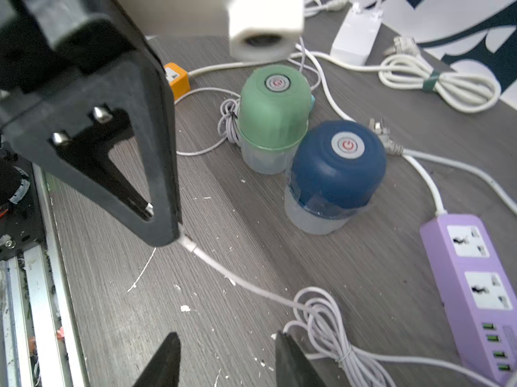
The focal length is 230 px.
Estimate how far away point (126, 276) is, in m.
0.292
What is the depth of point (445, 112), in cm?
37.7
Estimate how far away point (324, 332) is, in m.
0.247
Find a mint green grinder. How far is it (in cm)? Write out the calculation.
Position in the image: (275, 106)
Edges: (238, 114), (307, 124)
Size in pixels = sqrt((307 - 238)^2 + (124 - 114)^2) = 70 px
Actual size: about 8.2 cm
Distance from the camera = focal length * actual size / size in pixels = 230 * 8.2 / 70 = 26.9 cm
